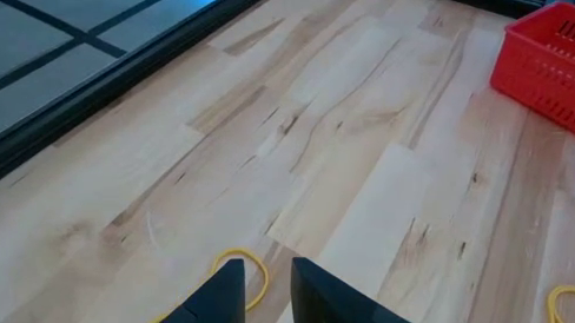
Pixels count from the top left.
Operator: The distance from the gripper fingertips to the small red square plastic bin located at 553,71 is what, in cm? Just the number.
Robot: 38.2
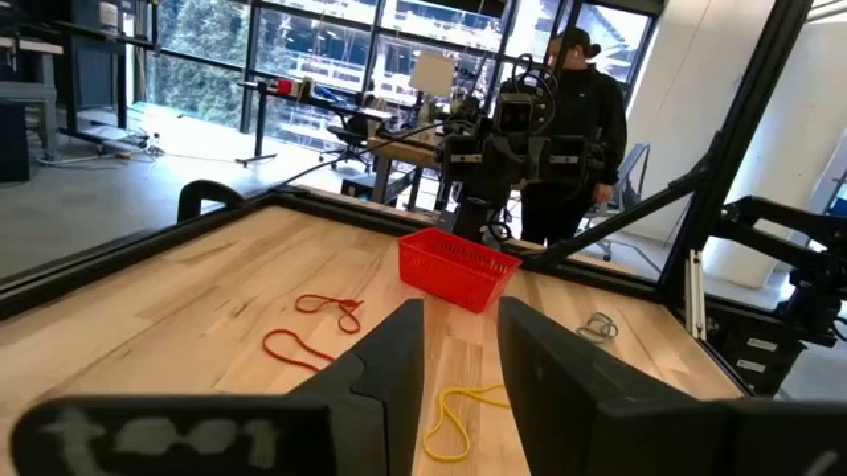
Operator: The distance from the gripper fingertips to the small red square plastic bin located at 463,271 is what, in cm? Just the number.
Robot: 43.7
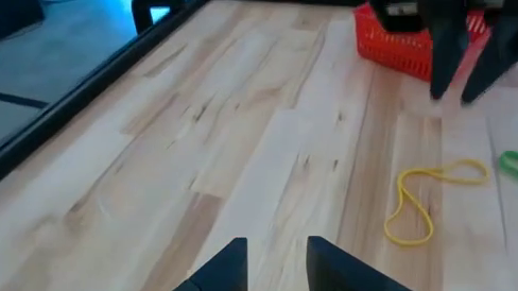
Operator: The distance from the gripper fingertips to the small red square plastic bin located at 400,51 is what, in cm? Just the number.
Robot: 39.8
